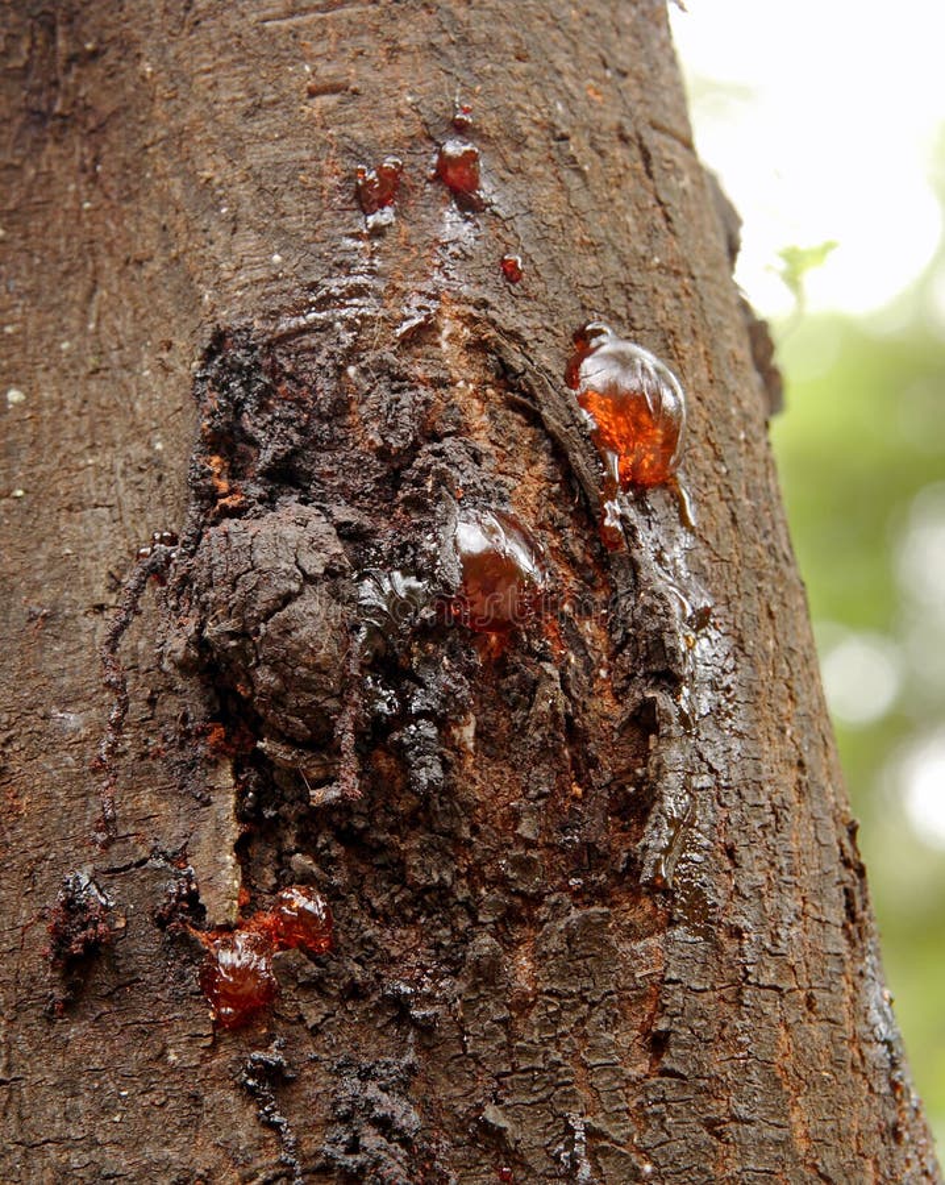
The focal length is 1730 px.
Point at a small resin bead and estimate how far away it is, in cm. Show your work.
Position in the image: (496, 572)
Opposite edges: (490, 511), (503, 630)
Size in pixels = √((503 - 490)² + (630 - 511)²) = 120 px
True size ≈ 2.0 cm
Depth = focal length × true size / size in pixels = 1730 × 2.0 / 120 = 28.8 cm
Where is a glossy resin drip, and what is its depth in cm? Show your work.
Position in the image: (628, 414)
Opposite edges: (602, 321), (617, 545)
Size in pixels = √((617 - 602)² + (545 - 321)²) = 225 px
True size ≈ 4.1 cm
Depth = focal length × true size / size in pixels = 1730 × 4.1 / 225 = 31.5 cm
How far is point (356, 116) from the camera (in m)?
0.327
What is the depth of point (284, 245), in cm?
31.8
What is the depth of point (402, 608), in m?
0.295
